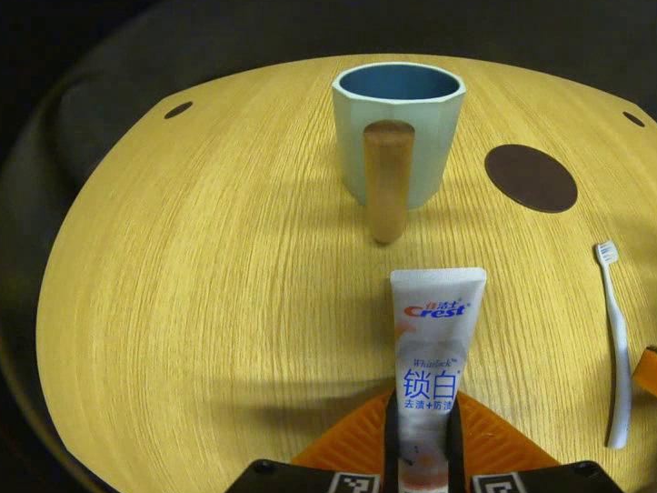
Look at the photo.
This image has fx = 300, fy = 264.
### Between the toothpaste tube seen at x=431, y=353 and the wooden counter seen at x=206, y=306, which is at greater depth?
the wooden counter

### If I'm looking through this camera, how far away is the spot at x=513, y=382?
~12.0 centimeters

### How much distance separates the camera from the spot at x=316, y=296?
~17.5 centimeters

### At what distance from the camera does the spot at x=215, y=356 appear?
~16.5 centimeters

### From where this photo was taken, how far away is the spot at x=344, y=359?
~15.1 centimeters

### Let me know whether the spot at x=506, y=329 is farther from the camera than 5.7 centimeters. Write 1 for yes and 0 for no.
1

